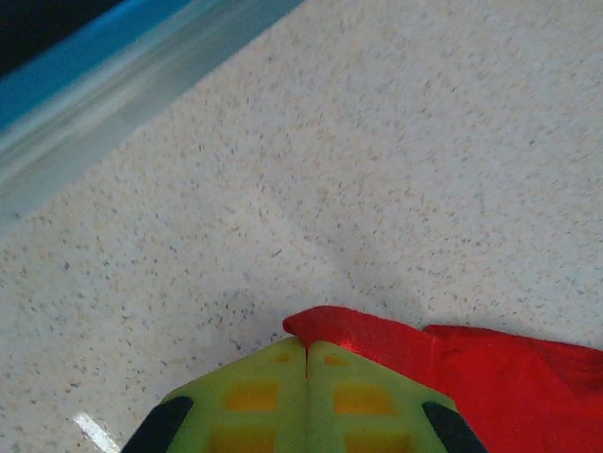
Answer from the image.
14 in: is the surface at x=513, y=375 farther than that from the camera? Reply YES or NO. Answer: NO
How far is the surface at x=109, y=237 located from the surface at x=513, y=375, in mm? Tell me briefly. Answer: Straight-line distance, the surface at x=109, y=237 to the surface at x=513, y=375: 290 mm.
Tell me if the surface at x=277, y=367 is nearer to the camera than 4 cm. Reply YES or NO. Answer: NO
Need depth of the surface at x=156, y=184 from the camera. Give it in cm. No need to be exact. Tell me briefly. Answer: The camera sees the surface at x=156, y=184 at a depth of 25 cm.
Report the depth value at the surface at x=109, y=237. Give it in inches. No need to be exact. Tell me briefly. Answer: The estimated depth of the surface at x=109, y=237 from the camera is 9 in.
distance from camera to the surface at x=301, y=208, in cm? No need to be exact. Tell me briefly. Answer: The z-distance from the camera to the surface at x=301, y=208 is 26 cm.
